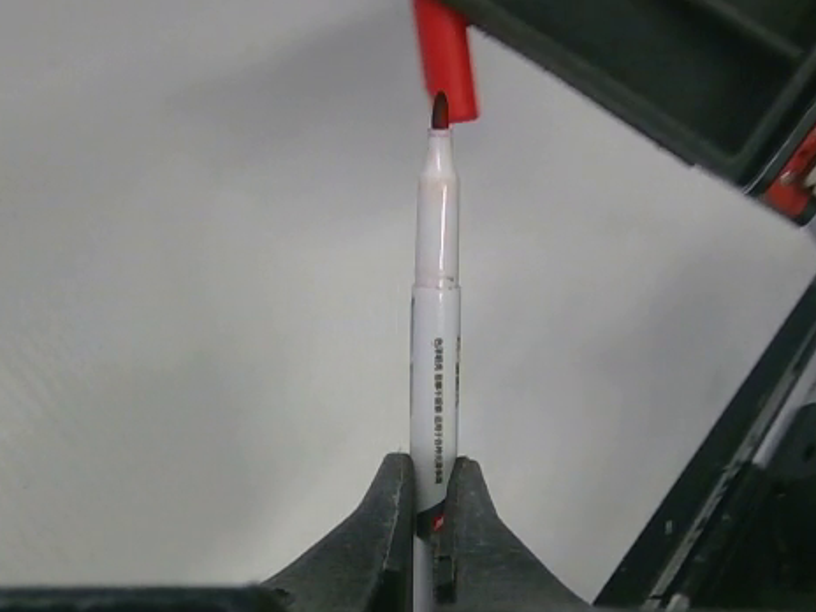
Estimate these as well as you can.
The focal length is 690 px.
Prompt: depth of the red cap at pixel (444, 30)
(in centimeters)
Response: Approximately 15.0 centimeters.

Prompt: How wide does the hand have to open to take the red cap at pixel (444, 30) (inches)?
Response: 0.4 inches wide.

